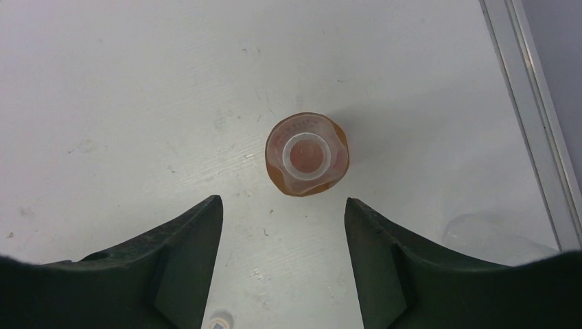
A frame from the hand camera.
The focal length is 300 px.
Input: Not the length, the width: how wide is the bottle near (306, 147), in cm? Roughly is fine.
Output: 6 centimeters
